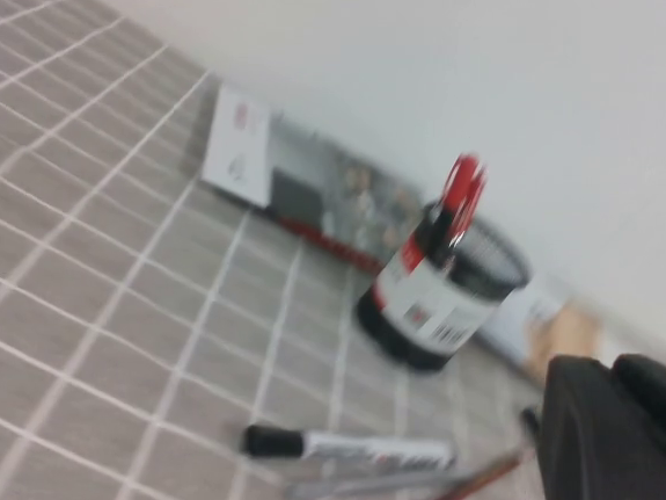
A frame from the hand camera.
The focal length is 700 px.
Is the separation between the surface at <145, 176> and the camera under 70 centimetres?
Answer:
Yep
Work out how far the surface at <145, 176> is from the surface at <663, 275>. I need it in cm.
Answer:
58 centimetres
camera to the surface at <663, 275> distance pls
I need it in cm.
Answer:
79 centimetres
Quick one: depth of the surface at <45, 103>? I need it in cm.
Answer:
52 centimetres
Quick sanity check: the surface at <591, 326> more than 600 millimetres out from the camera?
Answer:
Yep
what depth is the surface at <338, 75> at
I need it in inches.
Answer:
29 inches
